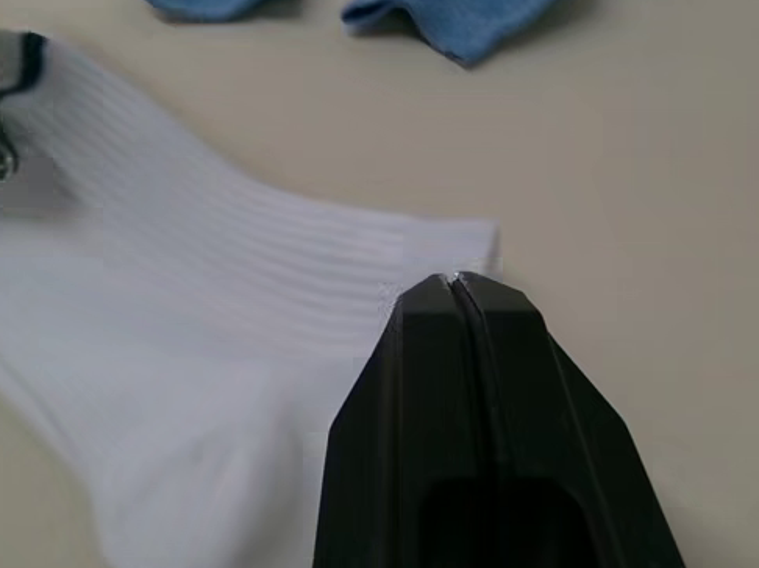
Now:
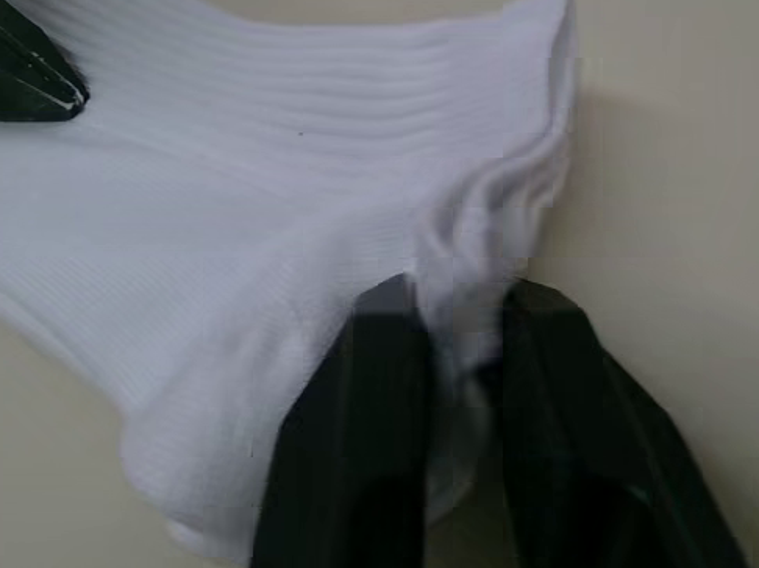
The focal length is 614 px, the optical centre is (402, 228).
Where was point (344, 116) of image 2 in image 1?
[304, 265]
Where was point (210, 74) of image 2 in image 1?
[205, 208]
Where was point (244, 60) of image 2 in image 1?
[235, 202]
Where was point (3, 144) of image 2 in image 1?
[26, 236]
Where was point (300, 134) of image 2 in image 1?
[267, 273]
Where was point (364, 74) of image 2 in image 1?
[325, 234]
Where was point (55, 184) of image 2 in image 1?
[63, 279]
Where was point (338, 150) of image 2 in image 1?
[294, 292]
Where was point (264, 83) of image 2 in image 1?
[247, 225]
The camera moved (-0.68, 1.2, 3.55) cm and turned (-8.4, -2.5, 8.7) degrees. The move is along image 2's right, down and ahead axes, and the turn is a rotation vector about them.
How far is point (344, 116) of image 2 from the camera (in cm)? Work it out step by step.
Same point in image 1: (304, 265)
Lens distortion: small
Corrected for the turn = (304, 265) rotated by (8.4, 2.5, -8.7) degrees = (331, 188)
Disparity in y = 188 - 116 = 72 px
Pixels from centre = 188 - 228 = -40 px
Depth = (focal length * move down - pixels from centre * move ahead) / disparity = (614 * 1.2 - (-40) * 3.55) / 72 = (736.8 - (-142)) / 72 = 878.8 / 72 = 12.2 cm
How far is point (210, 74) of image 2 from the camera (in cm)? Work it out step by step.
Same point in image 1: (205, 208)
Lens distortion: small
Corrected for the turn = (205, 208) rotated by (8.4, 2.5, -8.7) degrees = (224, 146)
Disparity in y = 146 - 74 = 72 px
Pixels from centre = 146 - 228 = -82 px
Depth = (focal length * move down - pixels from centre * move ahead) / disparity = (614 * 1.2 - (-82) * 3.55) / 72 = (736.8 - (-291.1)) / 72 = 1027.9 / 72 = 14.3 cm
